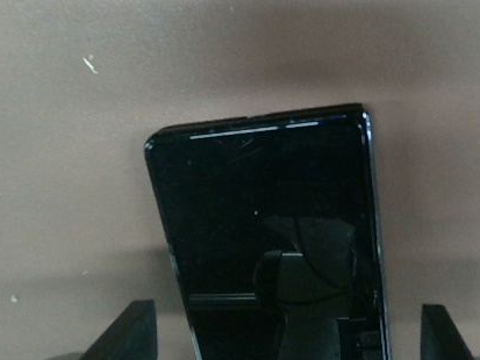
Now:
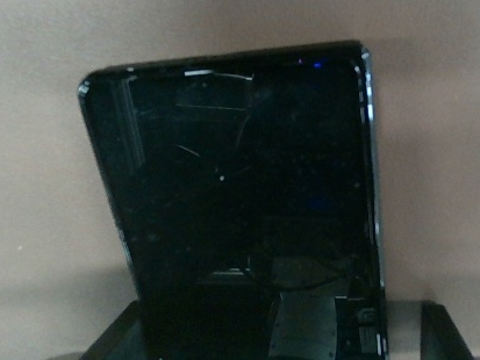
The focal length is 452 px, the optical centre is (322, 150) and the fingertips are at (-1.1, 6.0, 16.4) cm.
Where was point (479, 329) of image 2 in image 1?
[464, 302]
